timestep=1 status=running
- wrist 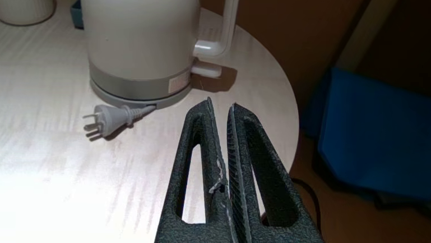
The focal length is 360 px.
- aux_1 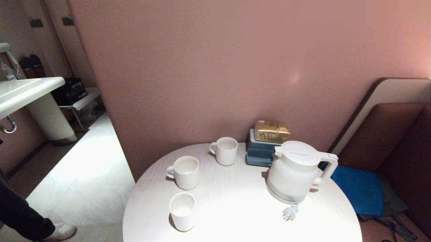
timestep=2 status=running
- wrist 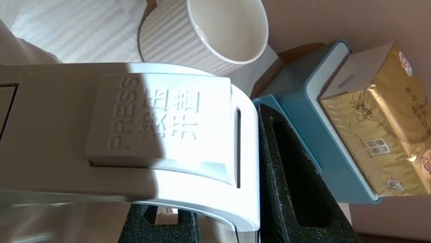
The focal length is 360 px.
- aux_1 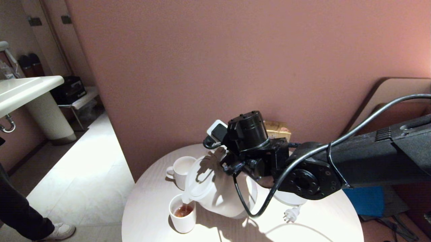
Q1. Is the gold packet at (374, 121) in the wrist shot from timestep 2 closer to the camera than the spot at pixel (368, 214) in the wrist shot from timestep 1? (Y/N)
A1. Y

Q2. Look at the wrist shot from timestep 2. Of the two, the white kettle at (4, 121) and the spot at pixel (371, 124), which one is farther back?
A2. spot at pixel (371, 124)

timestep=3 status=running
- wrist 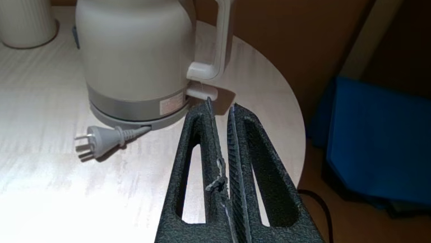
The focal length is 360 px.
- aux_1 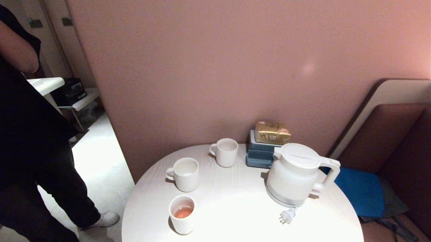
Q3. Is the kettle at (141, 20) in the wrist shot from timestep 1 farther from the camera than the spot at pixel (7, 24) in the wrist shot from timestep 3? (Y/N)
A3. N

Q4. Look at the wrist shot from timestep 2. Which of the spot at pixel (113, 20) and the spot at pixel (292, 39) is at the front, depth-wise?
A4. spot at pixel (113, 20)

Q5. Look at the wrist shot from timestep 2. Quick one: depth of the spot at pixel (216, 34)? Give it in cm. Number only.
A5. 36.6

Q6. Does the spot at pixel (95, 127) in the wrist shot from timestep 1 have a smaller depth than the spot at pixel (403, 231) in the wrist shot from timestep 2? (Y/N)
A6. Y

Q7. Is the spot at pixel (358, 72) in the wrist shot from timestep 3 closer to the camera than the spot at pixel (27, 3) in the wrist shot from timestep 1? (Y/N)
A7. N

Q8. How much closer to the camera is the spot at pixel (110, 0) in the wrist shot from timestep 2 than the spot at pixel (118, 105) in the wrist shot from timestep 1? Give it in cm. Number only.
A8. 8.3

